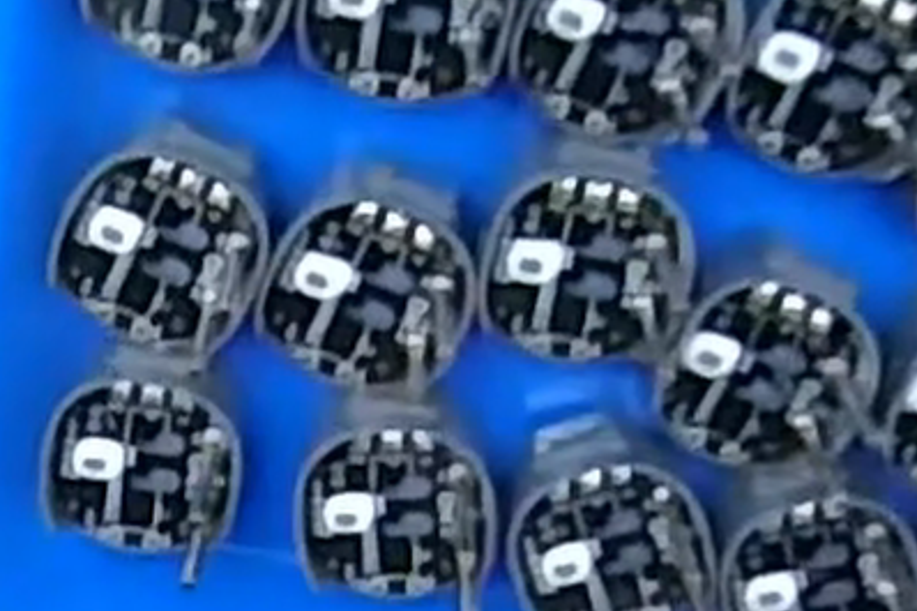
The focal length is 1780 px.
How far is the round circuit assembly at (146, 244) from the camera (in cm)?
22.3
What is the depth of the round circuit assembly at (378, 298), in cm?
22.4
